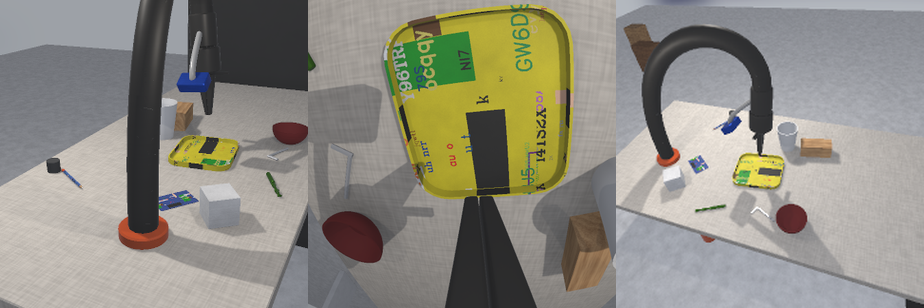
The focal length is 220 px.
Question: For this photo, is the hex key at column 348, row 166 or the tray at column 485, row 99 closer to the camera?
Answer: tray

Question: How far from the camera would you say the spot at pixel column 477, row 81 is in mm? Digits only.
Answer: 182

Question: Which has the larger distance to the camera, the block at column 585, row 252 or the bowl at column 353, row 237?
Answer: bowl

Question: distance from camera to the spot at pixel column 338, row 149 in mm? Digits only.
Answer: 231

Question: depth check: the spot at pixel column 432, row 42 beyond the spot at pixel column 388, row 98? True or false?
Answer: false

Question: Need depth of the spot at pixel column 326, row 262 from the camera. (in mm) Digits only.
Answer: 1851

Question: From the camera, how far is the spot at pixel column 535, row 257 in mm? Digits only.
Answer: 302

